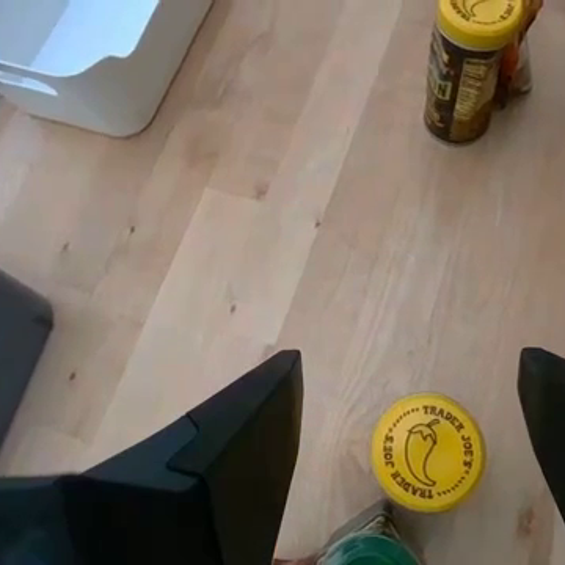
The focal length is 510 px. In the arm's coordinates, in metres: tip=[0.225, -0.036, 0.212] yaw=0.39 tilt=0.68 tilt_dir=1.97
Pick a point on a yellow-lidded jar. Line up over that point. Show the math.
Yellow-lidded jar: at (427, 452)
Where the gripper would land: (384, 419)
Offset right in the image ≈ 0.018 m
Offset up in the image ≈ -0.014 m
Image right, in the arm's axes = (cos(yaw), sin(yaw)) = (cos(0.39), sin(0.39)) = (0.925, 0.380)
Image up, in the arm's axes = (-sin(yaw), cos(yaw)) = (-0.380, 0.925)
Move = offset right × image right + offset up × image up = 0.018 × (0.925, 0.380) + (-0.014) × (-0.380, 0.925) = (0.022, -0.006) m
Goal = tip + move = (0.225, -0.036) + (0.022, -0.006) = (0.247, -0.042) m
Length of the move = √(0.022² + (-0.006)²) = 0.023 m
Already lined up (within 0.02 m)? 0.023 ≥ 0.02, so no
